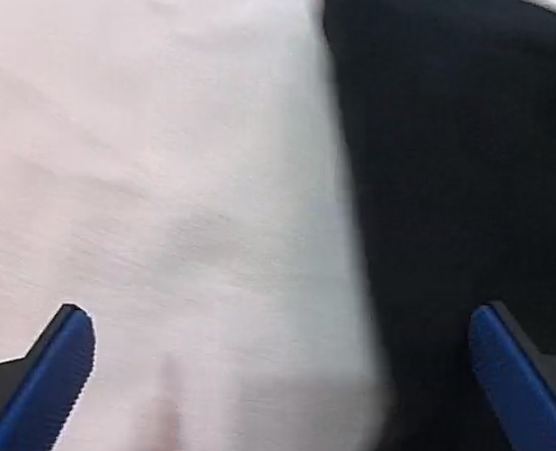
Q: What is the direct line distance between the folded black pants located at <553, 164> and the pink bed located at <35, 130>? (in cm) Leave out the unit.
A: 18.0
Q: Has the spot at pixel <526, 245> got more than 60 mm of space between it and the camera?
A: yes
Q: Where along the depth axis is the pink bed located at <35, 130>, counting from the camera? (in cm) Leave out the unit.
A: 16.5
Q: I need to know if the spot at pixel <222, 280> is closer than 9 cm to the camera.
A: no
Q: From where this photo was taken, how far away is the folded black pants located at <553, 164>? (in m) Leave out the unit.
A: 0.153
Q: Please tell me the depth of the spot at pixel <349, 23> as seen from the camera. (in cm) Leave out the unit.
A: 17.2
